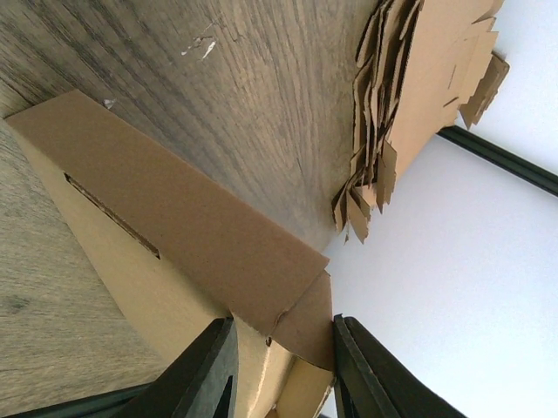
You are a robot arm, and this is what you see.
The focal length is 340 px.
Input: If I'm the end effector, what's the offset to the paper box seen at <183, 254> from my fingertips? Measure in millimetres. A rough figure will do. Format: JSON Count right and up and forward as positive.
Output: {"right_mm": -30, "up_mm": 18, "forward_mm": 14}
